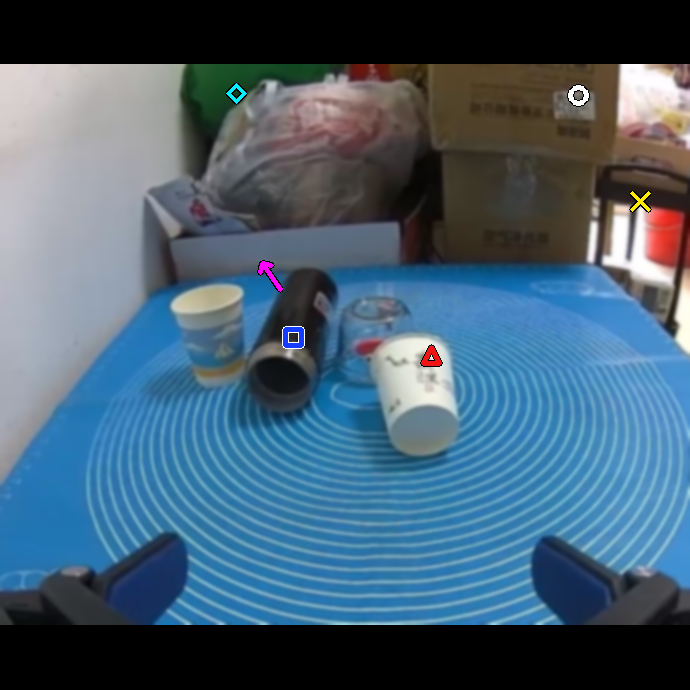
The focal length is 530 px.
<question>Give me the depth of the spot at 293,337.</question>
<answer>457 mm, roughly.</answer>
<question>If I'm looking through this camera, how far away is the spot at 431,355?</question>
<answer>408 mm, roughly.</answer>
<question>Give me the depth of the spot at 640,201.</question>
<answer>Its depth is about 786 mm.</answer>
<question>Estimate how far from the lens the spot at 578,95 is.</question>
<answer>Its depth is about 617 mm.</answer>
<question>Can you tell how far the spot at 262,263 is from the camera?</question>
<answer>Estimated at 810 mm.</answer>
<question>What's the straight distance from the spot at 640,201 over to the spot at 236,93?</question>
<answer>My estimate is 739 mm.</answer>
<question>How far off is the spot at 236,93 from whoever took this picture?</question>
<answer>The camera is 872 mm from the spot at 236,93.</answer>
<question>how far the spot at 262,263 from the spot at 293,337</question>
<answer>Best guess: 384 mm.</answer>
